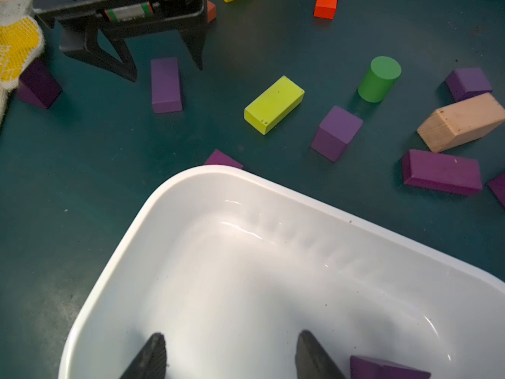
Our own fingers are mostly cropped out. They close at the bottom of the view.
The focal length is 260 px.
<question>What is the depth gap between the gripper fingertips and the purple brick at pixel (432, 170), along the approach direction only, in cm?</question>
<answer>16.2 centimeters</answer>
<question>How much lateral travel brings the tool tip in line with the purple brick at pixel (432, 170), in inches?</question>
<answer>7.4 inches to the right</answer>
